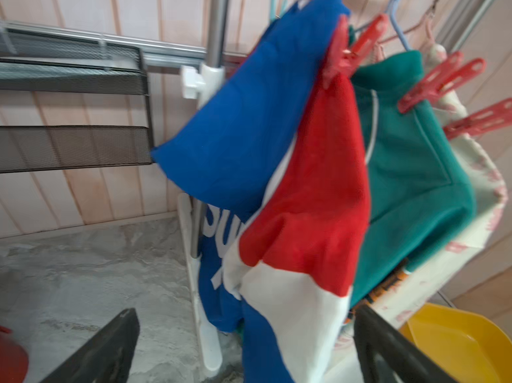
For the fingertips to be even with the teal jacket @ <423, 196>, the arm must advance 8.7 centimeters.
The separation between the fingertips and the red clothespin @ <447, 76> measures 21.4 centimeters.
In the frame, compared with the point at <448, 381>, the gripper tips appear higher.
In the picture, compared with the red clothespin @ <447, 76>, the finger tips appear lower.
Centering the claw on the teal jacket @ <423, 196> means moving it 13.7 centimeters to the right and 0.8 centimeters up.
